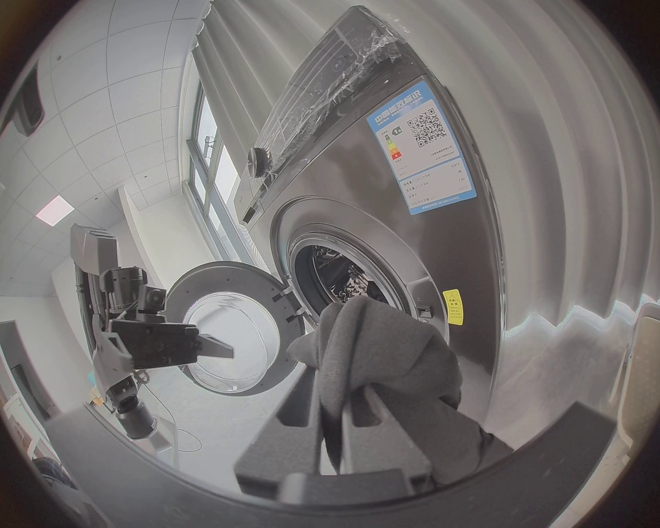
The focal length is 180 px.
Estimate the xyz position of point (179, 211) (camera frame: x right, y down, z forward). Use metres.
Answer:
(-3.055, -1.066, 2.872)

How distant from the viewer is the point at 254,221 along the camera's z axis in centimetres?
45.1

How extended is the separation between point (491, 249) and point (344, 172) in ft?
0.580

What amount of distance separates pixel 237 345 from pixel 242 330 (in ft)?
0.179

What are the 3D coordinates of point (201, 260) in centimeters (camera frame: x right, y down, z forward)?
(-257.0, -7.3, 309.8)

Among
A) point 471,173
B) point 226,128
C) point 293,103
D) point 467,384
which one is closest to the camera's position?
point 471,173

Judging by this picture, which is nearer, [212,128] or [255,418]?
[255,418]

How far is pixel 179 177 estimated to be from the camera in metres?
2.579

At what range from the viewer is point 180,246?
2831 millimetres

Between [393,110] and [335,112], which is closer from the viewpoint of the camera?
[393,110]

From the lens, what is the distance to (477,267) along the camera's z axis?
0.146 metres

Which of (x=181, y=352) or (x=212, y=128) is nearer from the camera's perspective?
(x=181, y=352)

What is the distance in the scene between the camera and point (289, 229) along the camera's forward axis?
37.5 centimetres

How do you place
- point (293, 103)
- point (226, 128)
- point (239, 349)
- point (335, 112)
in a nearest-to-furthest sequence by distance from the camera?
point (335, 112) < point (293, 103) < point (239, 349) < point (226, 128)

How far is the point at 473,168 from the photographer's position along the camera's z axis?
0.111 metres

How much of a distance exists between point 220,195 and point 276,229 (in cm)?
263.9

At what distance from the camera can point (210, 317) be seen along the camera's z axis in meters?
0.437

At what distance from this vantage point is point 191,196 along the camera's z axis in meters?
2.904

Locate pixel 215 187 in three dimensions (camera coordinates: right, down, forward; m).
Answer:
(-1.746, -1.156, 2.304)

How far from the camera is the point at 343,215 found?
244 millimetres

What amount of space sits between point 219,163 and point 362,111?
8.292 feet

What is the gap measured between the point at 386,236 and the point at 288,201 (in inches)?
7.51

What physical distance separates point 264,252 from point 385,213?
16.82 inches
